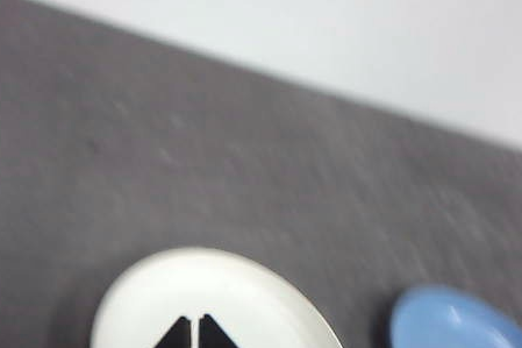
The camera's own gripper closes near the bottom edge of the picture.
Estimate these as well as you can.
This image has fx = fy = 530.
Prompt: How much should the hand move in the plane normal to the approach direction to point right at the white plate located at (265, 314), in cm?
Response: right 5.8cm / down 17.1cm

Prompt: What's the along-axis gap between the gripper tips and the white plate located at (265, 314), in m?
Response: 0.278m

